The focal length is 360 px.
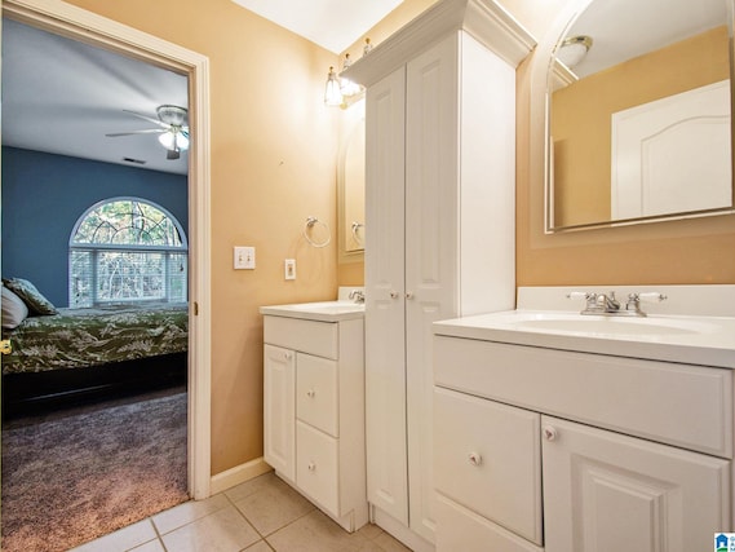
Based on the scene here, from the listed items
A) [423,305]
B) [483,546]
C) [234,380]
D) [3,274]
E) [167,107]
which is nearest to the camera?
[483,546]

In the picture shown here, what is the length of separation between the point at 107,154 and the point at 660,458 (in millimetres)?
5580

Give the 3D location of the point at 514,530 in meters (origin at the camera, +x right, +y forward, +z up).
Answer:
(0.36, 0.89, -0.62)

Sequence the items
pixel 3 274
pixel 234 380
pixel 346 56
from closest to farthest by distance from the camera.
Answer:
pixel 234 380 → pixel 346 56 → pixel 3 274

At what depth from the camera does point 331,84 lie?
6.70 ft

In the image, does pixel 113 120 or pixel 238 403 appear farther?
pixel 113 120

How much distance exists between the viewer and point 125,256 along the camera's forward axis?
4891 mm

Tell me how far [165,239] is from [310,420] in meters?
4.78

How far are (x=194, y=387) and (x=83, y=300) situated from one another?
13.6 feet

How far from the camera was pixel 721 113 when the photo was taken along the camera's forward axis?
105 cm

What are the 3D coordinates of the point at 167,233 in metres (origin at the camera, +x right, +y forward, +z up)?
(-3.03, 5.21, 0.64)

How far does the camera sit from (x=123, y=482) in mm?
1753

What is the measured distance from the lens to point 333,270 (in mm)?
2240

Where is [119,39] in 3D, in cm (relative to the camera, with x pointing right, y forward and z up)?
(-104, 144, 99)

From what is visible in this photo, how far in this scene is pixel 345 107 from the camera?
2195 millimetres

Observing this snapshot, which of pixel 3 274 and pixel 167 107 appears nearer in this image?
pixel 167 107

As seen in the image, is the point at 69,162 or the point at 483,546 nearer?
the point at 483,546

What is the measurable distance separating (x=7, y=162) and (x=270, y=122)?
13.7ft

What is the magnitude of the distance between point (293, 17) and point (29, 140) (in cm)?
386

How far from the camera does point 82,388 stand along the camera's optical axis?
9.17 feet

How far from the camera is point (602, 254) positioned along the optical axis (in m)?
1.26

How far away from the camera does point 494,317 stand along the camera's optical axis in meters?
1.20

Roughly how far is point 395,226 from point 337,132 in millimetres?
1140
